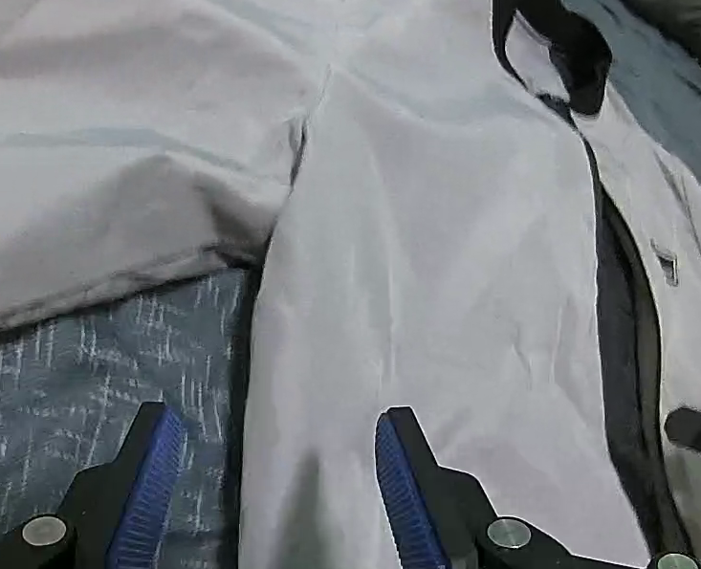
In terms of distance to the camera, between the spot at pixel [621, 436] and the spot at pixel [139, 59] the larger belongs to the spot at pixel [621, 436].
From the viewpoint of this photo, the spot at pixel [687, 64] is 96.0 centimeters away.
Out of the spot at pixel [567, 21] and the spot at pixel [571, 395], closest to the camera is the spot at pixel [571, 395].
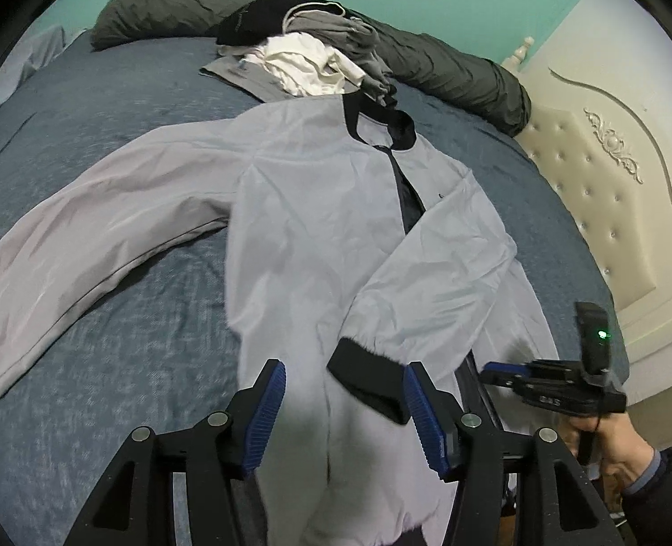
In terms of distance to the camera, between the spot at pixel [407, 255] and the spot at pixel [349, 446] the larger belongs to the spot at pixel [407, 255].
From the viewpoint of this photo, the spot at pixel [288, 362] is 19.9 centimeters away.
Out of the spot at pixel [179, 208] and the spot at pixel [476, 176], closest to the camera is the spot at pixel [179, 208].
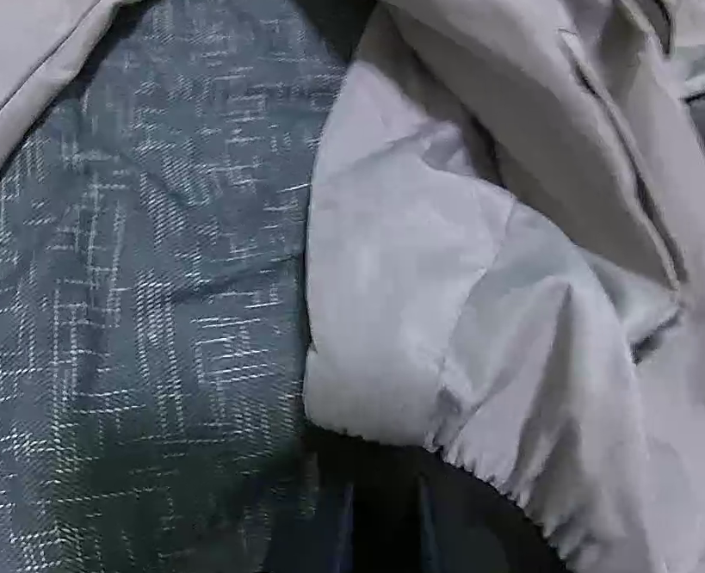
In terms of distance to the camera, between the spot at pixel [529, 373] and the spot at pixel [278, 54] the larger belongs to the spot at pixel [278, 54].
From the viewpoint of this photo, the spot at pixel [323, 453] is 13.8 centimeters away.
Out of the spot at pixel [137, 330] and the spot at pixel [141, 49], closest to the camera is the spot at pixel [137, 330].
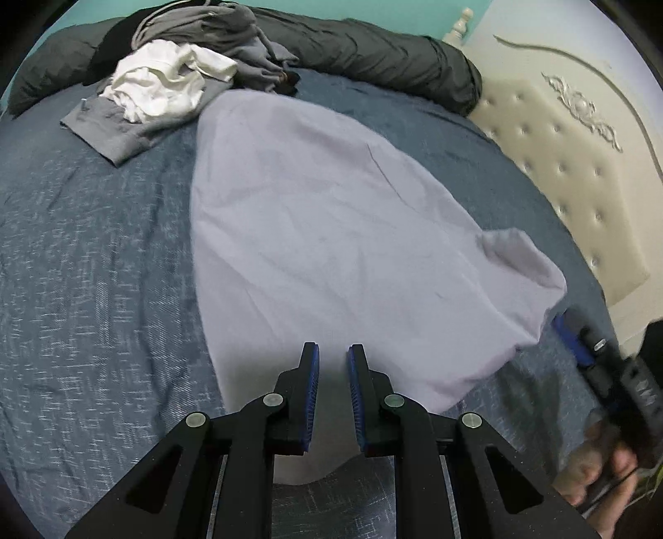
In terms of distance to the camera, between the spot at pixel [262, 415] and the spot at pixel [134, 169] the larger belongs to the spot at pixel [134, 169].
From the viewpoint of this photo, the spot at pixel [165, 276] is 17.1 centimeters away.
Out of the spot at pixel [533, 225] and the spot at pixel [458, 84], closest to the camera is the spot at pixel [533, 225].
